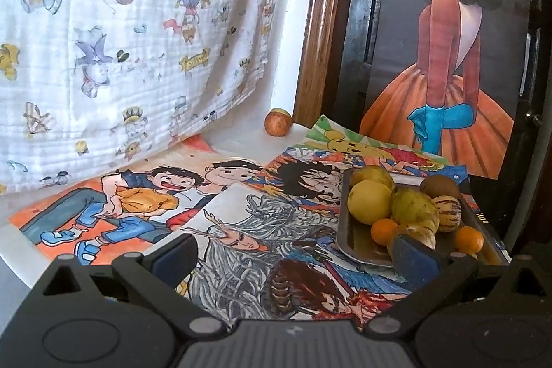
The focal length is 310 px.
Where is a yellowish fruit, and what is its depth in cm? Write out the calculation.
Location: (369, 199)
Endpoints: (368, 225), (369, 180)
Size in the image = √((369 − 368)² + (225 − 180)²) = 45 px
Physical size ≈ 5.4 cm
Distance from the camera = focal length × physical size ÷ size in the image = 310 × 5.4 ÷ 45 = 37.2 cm
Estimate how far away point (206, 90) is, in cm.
50.0
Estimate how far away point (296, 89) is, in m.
0.83
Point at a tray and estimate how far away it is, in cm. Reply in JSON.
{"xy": [490, 254], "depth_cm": 29.7}
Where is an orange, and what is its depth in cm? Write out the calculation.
Location: (382, 230)
Endpoints: (376, 243), (389, 218)
Size in the image = √((389 − 376)² + (243 − 218)²) = 28 px
Physical size ≈ 3.1 cm
Distance from the camera = focal length × physical size ÷ size in the image = 310 × 3.1 ÷ 28 = 34.3 cm
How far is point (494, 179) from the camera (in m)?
1.01
